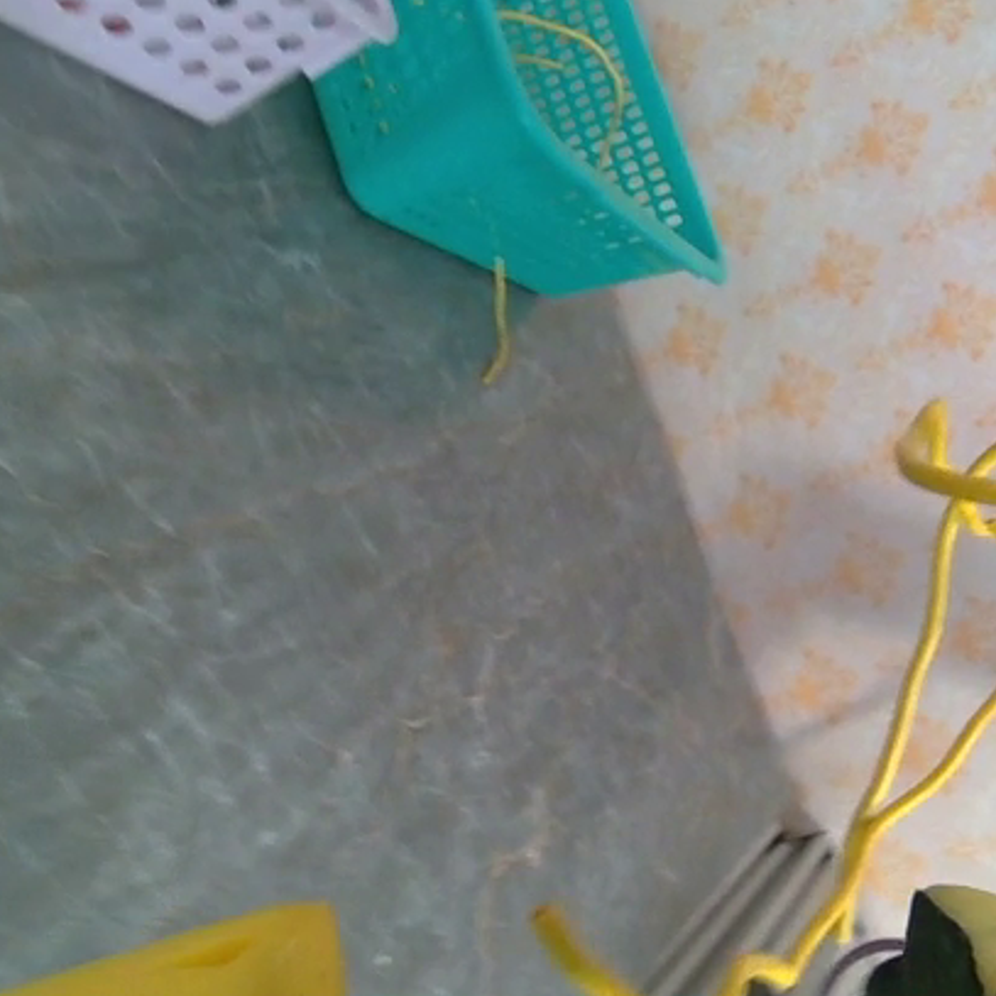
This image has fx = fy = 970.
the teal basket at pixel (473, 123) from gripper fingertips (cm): 35.7
